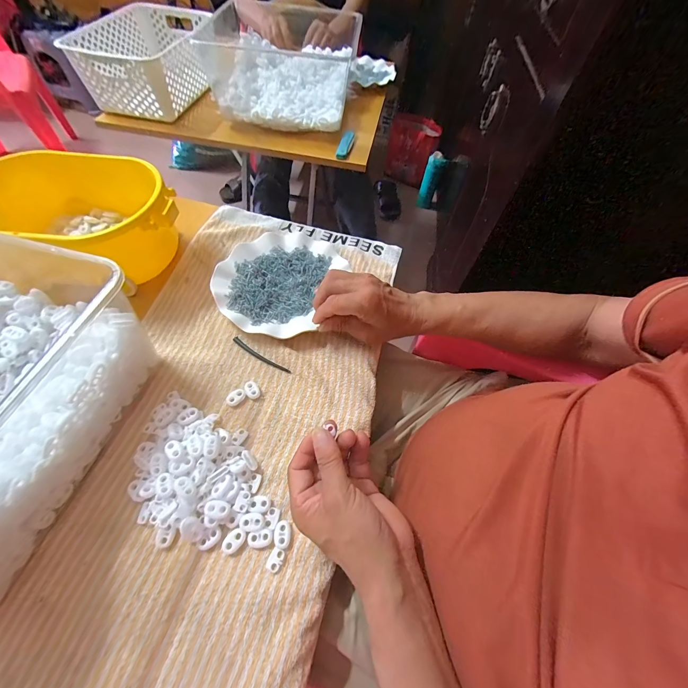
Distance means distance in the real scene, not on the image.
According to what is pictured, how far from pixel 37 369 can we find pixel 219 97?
0.685 meters

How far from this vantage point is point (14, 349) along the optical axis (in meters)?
0.307

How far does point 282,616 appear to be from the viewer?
261mm

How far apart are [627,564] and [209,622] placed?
0.307 metres

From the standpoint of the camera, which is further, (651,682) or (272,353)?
(272,353)

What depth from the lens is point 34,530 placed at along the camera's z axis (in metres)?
0.261

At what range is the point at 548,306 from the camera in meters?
0.372

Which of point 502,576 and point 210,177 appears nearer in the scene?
point 502,576

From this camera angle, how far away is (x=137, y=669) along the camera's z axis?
0.242 metres

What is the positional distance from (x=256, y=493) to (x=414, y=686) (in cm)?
18.6

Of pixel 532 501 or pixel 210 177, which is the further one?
pixel 210 177

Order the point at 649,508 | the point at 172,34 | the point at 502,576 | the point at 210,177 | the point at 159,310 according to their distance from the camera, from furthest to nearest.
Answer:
the point at 210,177, the point at 172,34, the point at 159,310, the point at 502,576, the point at 649,508

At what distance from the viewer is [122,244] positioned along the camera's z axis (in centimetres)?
36.6

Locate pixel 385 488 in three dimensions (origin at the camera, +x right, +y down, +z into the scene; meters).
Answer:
(0.050, 0.178, 0.377)

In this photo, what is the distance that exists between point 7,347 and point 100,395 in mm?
118

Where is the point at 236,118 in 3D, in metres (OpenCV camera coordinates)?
(-0.226, -0.474, 0.647)

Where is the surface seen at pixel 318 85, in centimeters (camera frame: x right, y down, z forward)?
(-5.9, -60.9, 72.2)

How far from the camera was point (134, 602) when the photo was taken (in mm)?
262

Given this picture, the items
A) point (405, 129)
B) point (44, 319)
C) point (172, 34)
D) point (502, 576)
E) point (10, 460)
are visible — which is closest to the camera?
point (502, 576)

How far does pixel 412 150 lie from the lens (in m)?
1.360

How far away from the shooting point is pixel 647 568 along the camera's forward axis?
6.69 inches

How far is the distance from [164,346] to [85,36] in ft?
2.402

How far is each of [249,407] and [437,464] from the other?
212 mm
